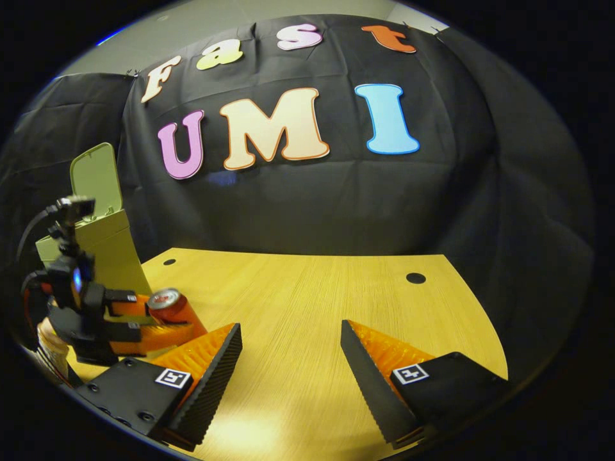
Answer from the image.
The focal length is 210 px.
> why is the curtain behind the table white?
it isn't white, it's black
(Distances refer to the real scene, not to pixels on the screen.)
> How far apart, point to point, are point x=214, y=193 and point x=398, y=183?
approximately 602 millimetres
> Is distance camera to the green bin at x=108, y=260 smaller than 190 millimetres?
nope
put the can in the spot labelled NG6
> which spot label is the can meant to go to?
NG6
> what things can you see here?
table, bin, can, grippers, letters, black cloth
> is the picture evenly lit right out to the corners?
no, the middle is fairly bright but the corners go black around the round fisheye view.
> How long would a straight line from the wooden table at x=303, y=288 to the green bin at x=108, y=260 be?
approximately 447 millimetres
